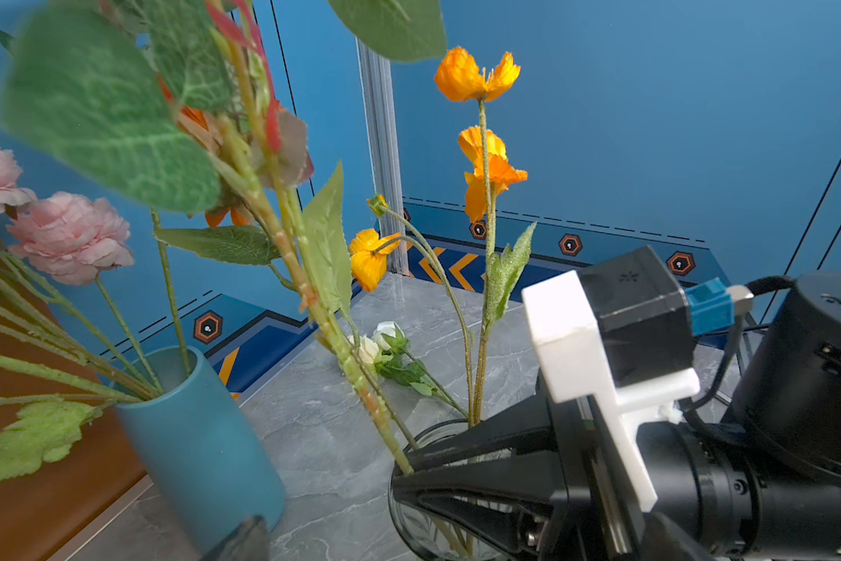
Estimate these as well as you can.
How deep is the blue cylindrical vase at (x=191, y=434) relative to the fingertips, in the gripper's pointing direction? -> Looks like 0.193 m.
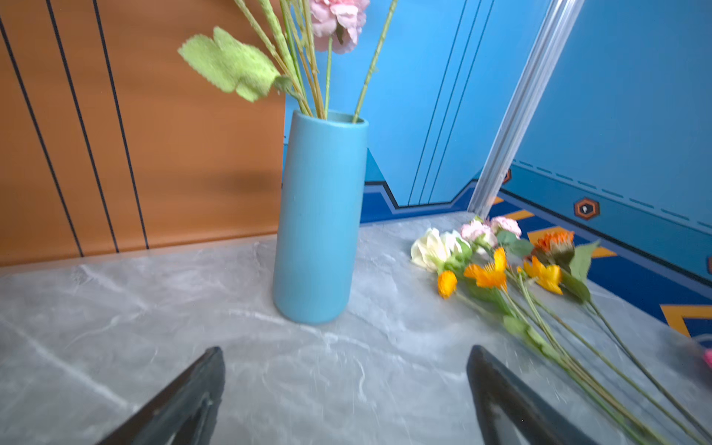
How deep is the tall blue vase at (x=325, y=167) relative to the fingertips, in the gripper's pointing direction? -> Looks like 0.151 m.
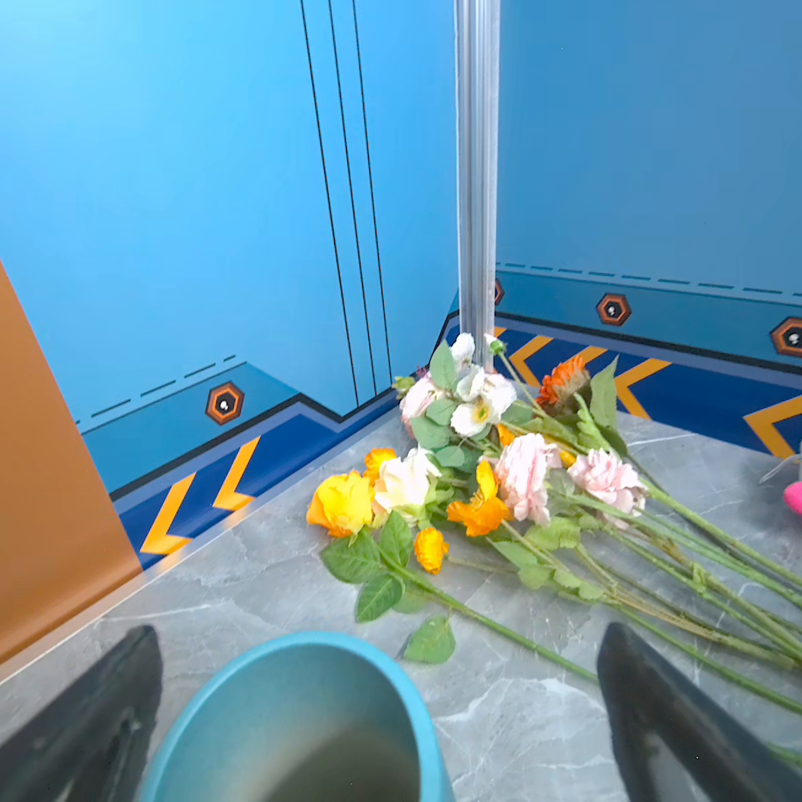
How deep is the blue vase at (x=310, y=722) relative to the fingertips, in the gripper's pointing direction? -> Looks like 0.020 m.
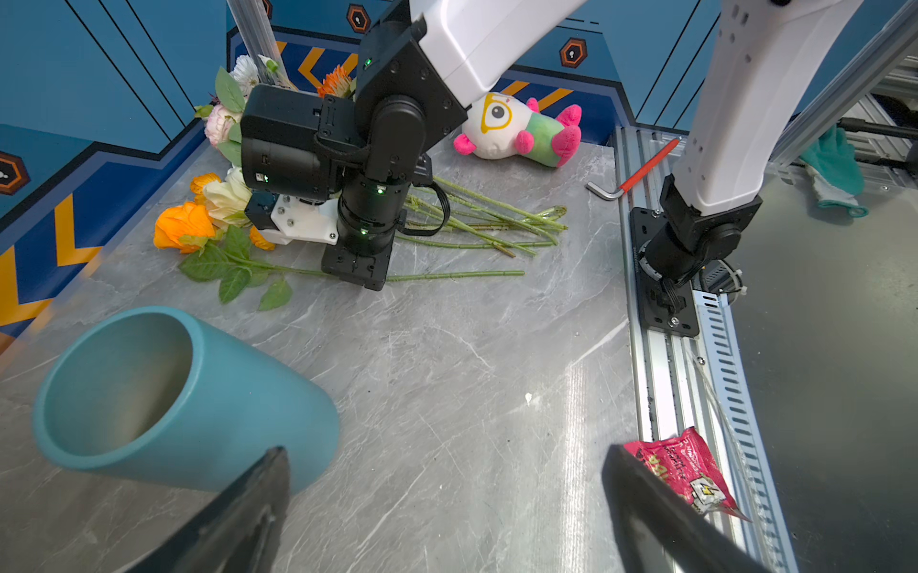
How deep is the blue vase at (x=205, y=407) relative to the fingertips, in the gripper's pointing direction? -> Looks like 0.055 m.
